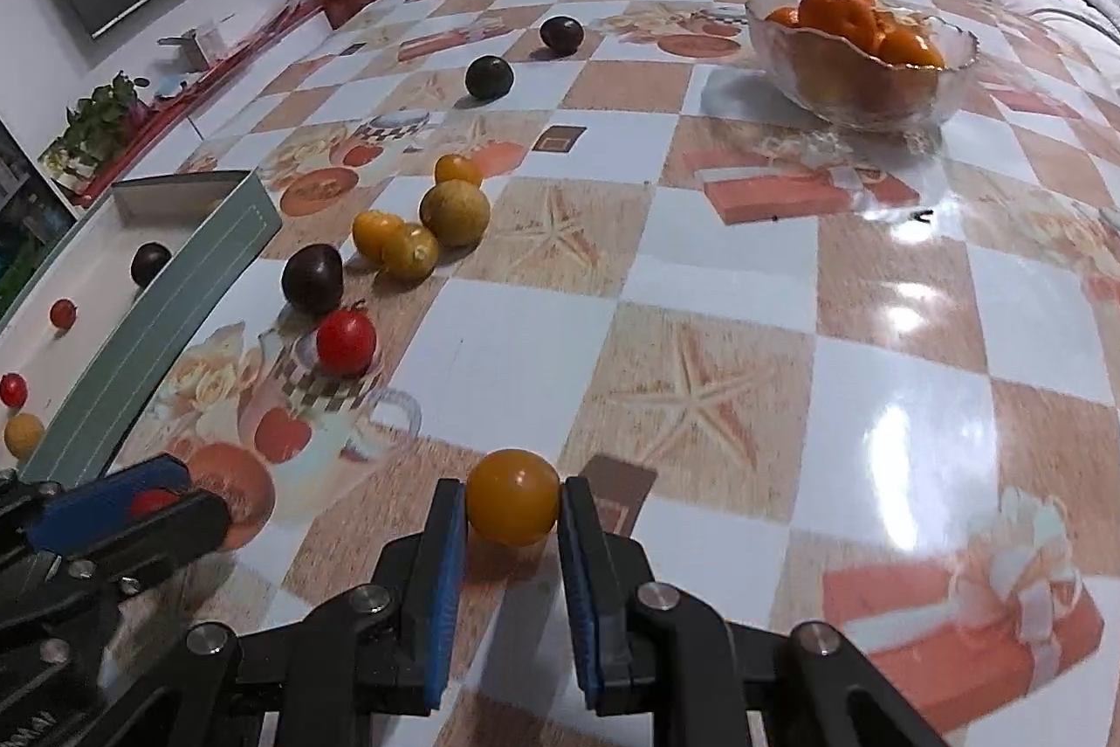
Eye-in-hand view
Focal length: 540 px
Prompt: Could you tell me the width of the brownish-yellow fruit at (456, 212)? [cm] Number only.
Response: 2.4

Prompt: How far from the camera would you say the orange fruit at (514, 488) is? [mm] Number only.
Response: 115

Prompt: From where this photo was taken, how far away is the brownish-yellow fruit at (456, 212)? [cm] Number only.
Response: 19.5

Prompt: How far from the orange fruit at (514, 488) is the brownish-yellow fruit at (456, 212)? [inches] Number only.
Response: 4.6

